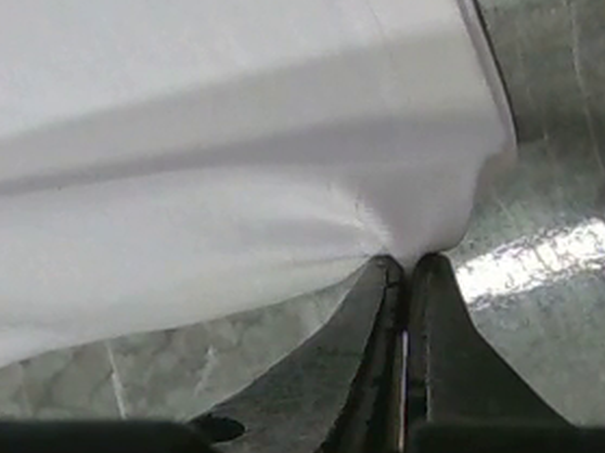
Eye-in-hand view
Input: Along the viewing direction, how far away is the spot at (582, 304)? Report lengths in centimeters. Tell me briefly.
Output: In camera coordinates, the spot at (582, 304) has a depth of 17.8cm.
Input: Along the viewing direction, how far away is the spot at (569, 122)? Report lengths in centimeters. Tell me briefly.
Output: In camera coordinates, the spot at (569, 122) has a depth of 16.5cm.
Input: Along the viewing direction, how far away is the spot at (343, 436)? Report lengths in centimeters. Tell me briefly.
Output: In camera coordinates, the spot at (343, 436) has a depth of 7.6cm.
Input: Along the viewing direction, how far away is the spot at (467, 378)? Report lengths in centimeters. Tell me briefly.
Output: In camera coordinates, the spot at (467, 378) has a depth of 8.9cm.
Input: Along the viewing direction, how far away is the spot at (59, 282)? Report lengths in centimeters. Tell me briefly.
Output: In camera coordinates, the spot at (59, 282) has a depth of 27.4cm.
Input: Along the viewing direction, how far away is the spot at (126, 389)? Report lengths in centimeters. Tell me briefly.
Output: In camera coordinates, the spot at (126, 389) has a depth of 26.5cm.
